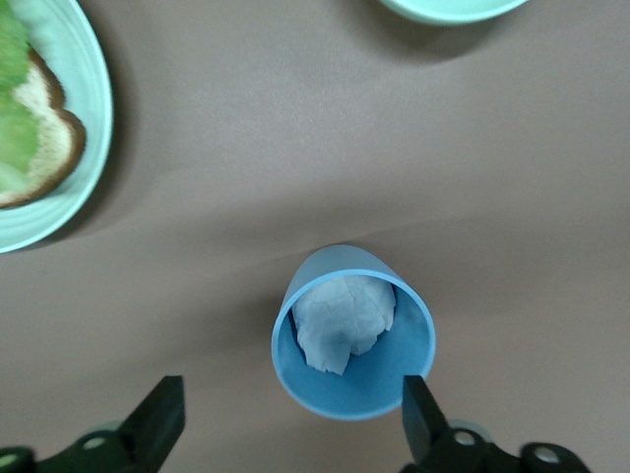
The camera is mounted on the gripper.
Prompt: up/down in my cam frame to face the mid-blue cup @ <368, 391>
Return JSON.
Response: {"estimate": "down"}

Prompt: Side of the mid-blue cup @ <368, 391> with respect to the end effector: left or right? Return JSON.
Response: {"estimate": "right"}

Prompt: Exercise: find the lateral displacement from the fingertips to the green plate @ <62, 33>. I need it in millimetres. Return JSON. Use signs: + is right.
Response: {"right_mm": -146}

